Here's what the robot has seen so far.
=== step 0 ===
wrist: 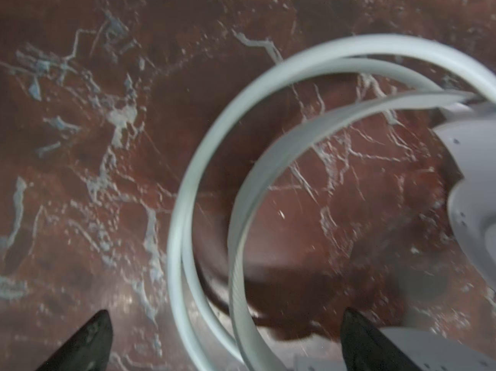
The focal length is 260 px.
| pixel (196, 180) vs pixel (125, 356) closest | pixel (196, 180) |
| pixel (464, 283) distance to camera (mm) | 208 |
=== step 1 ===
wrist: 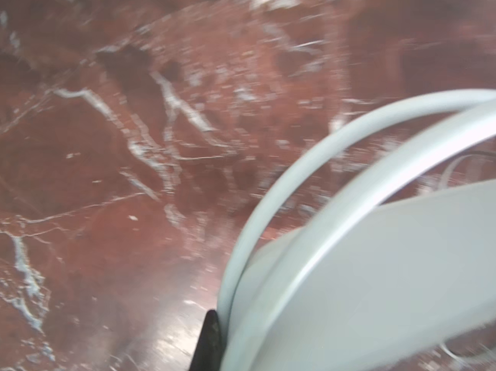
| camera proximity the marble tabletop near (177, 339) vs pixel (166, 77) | pixel (166, 77) |
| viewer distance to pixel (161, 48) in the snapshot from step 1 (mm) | 181 |
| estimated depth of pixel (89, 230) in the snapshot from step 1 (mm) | 180 |
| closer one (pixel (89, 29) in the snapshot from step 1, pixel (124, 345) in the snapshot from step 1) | pixel (89, 29) in the snapshot from step 1 |
